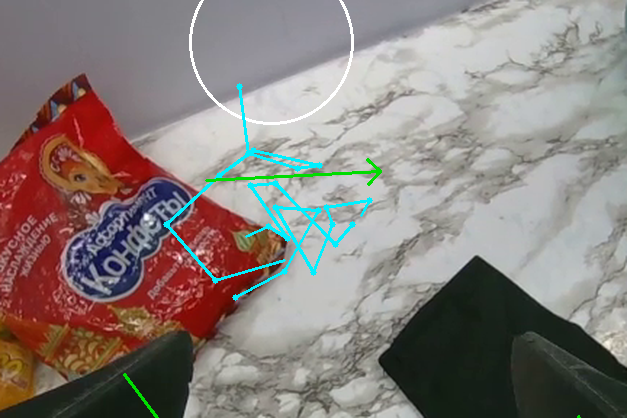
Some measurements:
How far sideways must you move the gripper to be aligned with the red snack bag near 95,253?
left by 21.2 cm
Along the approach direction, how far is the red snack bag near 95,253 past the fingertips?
21.6 cm
